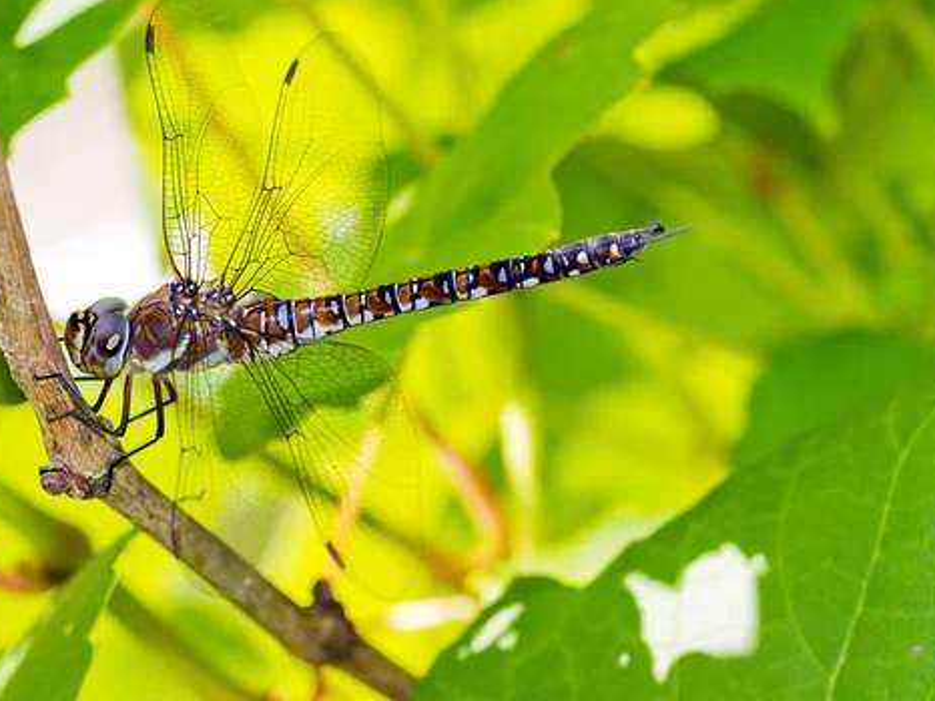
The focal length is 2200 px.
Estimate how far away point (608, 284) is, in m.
0.291
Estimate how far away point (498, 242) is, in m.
0.222
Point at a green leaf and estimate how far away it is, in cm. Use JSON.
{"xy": [534, 133], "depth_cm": 22.6}
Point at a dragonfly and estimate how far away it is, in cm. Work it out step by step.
Pixel: (279, 294)
Endpoints: (189, 5), (346, 571)
Size in pixels = sqrt((346 - 189)^2 + (571 - 5)^2) = 587 px
True size ≈ 6.5 cm
Distance from the camera = focal length * true size / size in pixels = 2200 * 6.5 / 587 = 24.4 cm
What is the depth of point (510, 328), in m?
0.277
